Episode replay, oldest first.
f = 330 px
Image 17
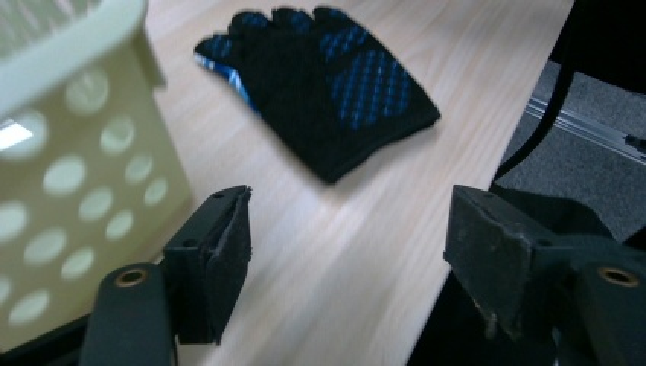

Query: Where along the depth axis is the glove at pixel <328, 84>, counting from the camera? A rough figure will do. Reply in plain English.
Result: In this image, the depth of the glove at pixel <328, 84> is roughly 161 mm.
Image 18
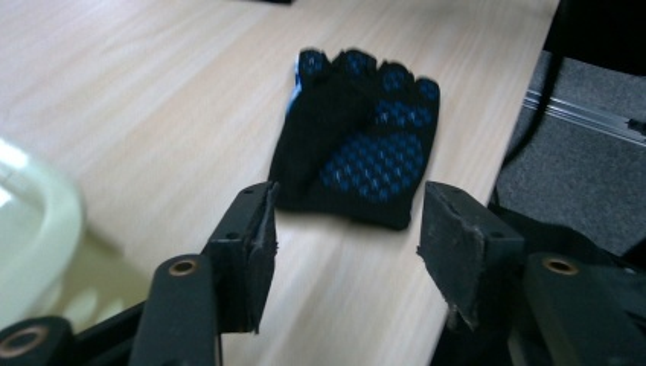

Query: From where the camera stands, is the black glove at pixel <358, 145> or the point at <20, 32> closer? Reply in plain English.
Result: Comparing the black glove at pixel <358, 145> with the point at <20, 32>, the nearer to the camera is the black glove at pixel <358, 145>.
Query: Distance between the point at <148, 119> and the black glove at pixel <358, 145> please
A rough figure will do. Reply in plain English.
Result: The Euclidean distance from the point at <148, 119> to the black glove at pixel <358, 145> measures 125 mm.
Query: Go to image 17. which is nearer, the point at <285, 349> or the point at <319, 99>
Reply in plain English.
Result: From the camera's viewpoint, the closer of the point at <285, 349> and the point at <319, 99> is the point at <285, 349>.
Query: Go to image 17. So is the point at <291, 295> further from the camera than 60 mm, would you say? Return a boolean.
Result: true
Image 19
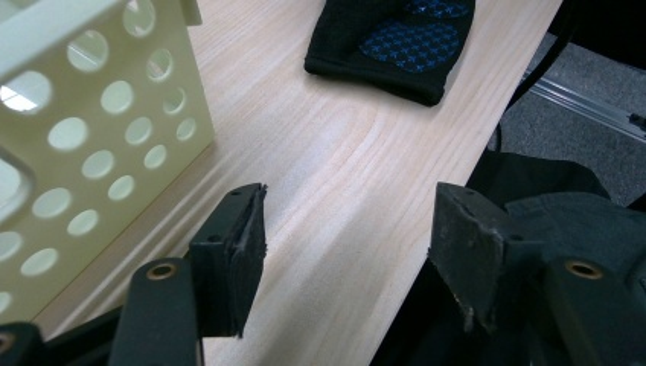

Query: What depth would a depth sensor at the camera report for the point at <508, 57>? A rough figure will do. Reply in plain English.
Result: The distance between the lens and the point at <508, 57> is 186 mm.
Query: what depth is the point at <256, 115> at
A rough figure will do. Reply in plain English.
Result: The camera's distance to the point at <256, 115> comes out to 156 mm.
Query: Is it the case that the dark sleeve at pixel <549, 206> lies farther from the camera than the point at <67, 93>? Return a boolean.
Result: true
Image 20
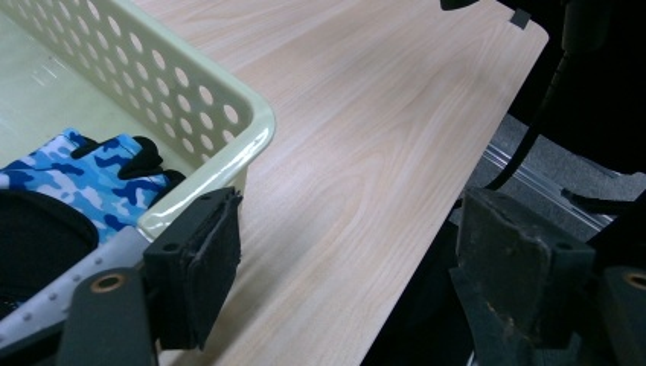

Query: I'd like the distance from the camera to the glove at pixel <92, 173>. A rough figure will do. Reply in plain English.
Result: The glove at pixel <92, 173> is at a depth of 161 mm.
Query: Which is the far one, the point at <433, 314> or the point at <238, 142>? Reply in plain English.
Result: Depth comparison of the point at <433, 314> and the point at <238, 142>: the farther is the point at <433, 314>.
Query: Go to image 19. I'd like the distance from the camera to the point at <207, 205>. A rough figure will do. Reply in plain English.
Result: The z-distance from the camera to the point at <207, 205> is 133 mm.
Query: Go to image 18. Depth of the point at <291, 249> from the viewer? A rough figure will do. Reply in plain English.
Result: Along the camera's viewing axis, the point at <291, 249> is 154 mm out.
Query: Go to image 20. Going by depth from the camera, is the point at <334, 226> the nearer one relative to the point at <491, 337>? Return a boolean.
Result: true
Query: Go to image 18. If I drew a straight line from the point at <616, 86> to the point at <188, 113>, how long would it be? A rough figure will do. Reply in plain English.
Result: distance from the point at <616, 86> to the point at <188, 113> is roughly 1553 mm
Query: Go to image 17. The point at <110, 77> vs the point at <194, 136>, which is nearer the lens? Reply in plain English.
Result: Weighing the point at <110, 77> against the point at <194, 136> for camera distance, the nearer is the point at <110, 77>.
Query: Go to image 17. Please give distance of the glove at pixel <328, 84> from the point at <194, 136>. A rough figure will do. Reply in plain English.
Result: The segment joining the glove at pixel <328, 84> and the point at <194, 136> has a length of 68 mm.
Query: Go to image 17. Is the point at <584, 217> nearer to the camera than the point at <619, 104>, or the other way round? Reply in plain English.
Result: Of the point at <619, 104> and the point at <584, 217>, the lower depth value goes to the point at <584, 217>.
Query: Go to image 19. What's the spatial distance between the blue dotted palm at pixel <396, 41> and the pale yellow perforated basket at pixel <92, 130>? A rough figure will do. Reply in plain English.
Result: The real-world distance between the blue dotted palm at pixel <396, 41> and the pale yellow perforated basket at pixel <92, 130> is approximately 144 mm.
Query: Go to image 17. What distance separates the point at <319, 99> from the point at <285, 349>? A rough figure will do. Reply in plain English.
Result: The estimated distance from the point at <285, 349> to the point at <319, 99> is 106 mm.
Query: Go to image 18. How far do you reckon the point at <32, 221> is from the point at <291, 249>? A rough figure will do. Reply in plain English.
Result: Straight-line distance, the point at <32, 221> to the point at <291, 249>: 119 mm.
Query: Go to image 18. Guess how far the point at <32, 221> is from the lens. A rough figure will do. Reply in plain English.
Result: The point at <32, 221> appears at a camera distance of 150 mm.
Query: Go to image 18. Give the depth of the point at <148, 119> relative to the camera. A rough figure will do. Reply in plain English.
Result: Measured from the camera, the point at <148, 119> is 194 mm away.
